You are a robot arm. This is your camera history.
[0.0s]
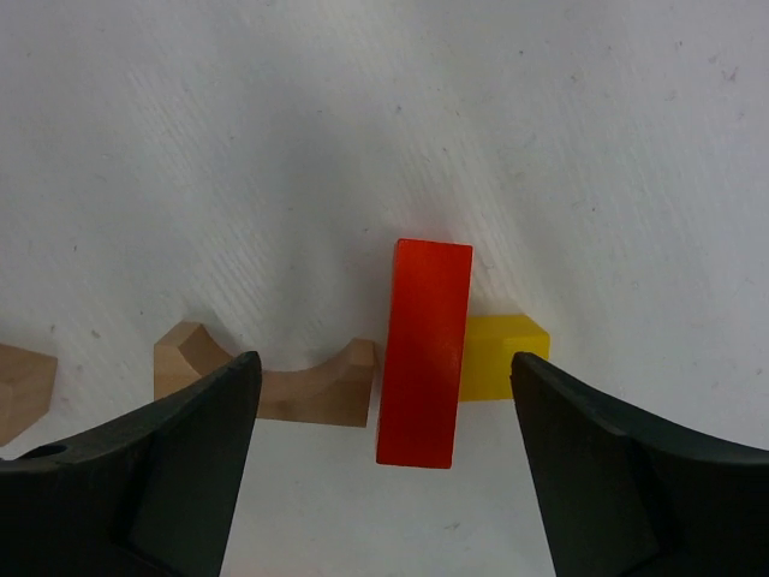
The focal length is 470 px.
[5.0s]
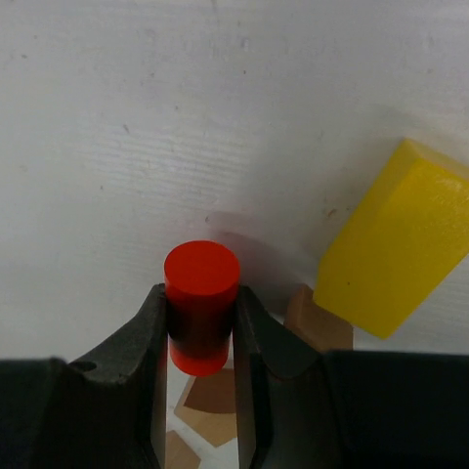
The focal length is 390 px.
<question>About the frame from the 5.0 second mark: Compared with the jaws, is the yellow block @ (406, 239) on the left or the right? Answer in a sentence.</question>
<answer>To grasp the yellow block @ (406, 239), the jaws have to slide right.</answer>
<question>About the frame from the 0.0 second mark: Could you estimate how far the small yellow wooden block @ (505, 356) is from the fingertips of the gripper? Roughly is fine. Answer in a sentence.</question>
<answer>The Euclidean distance from the gripper fingertips to the small yellow wooden block @ (505, 356) is 0.04 m.</answer>
